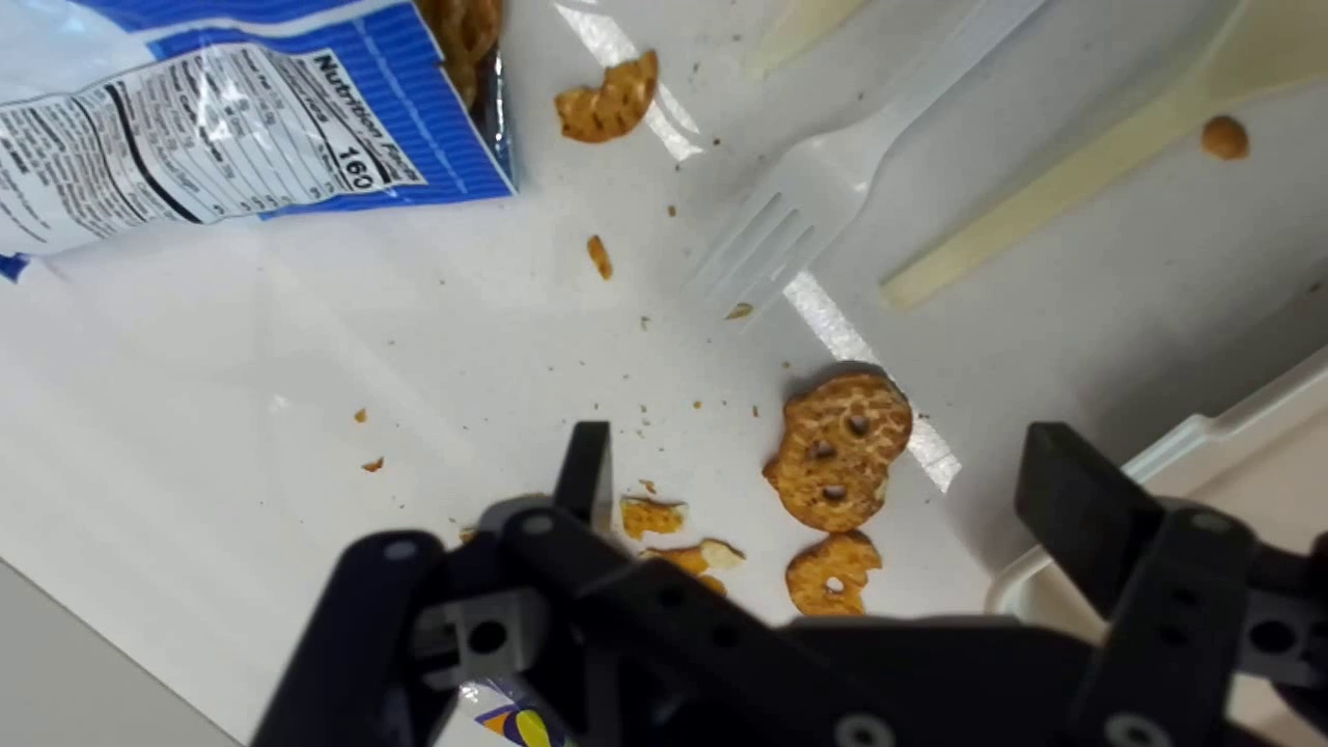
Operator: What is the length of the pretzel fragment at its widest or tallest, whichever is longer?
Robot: 2.9 centimeters.
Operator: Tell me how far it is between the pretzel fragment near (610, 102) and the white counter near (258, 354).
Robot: 15.2 centimeters.
